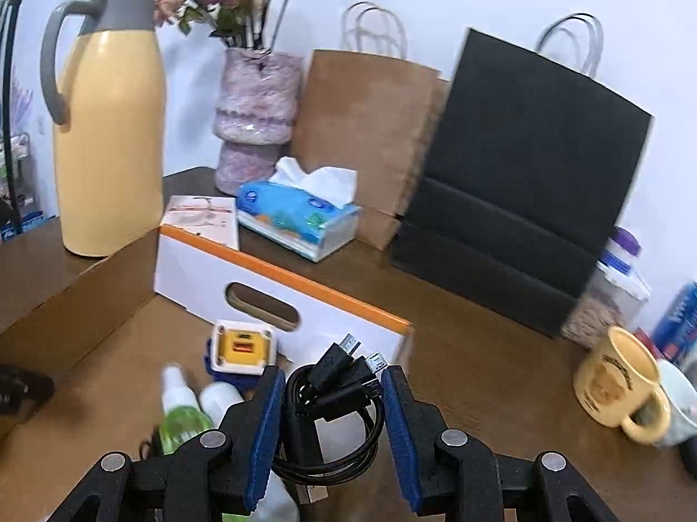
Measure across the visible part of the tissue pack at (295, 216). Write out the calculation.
Physical size ≈ 7.4 cm
Edges: (286, 247), (303, 190)
Size in the image = √((303 - 286)² + (247 - 190)²) = 59 px
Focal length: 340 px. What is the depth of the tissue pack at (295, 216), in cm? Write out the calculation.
Depth = focal length × physical size / size in the image = 340 × 7.4 / 59 = 42.6 cm
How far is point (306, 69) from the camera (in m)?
0.457
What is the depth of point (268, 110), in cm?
44.3
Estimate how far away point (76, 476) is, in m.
0.143
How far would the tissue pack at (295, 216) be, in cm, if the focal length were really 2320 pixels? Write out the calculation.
Depth = focal length × physical size / size in the image = 2320 × 7.4 / 59 = 291.0 cm
